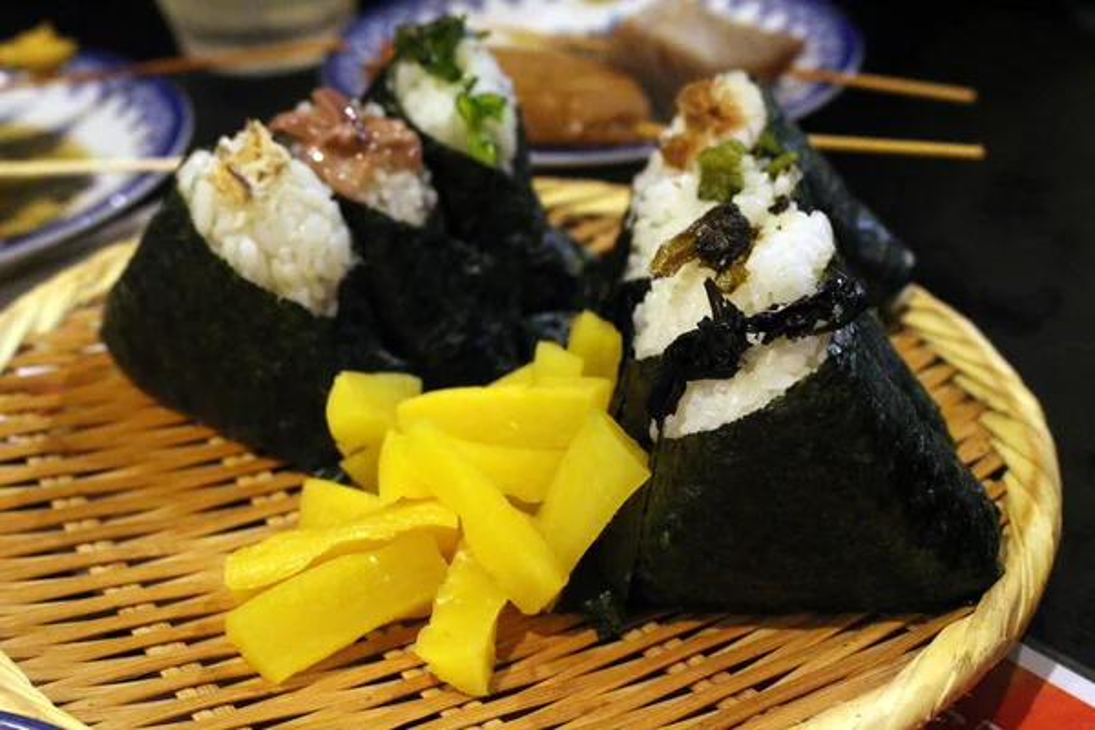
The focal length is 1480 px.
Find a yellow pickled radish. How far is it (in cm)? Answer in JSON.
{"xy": [336, 542], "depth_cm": 32.5}
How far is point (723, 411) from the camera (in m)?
0.304
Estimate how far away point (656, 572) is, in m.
0.328
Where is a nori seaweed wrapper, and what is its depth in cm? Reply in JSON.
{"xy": [820, 502], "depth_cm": 30.9}
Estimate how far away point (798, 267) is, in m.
0.297
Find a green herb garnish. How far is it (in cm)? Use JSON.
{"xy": [479, 121], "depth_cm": 38.5}
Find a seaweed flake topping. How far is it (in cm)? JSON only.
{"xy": [734, 338], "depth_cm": 29.4}
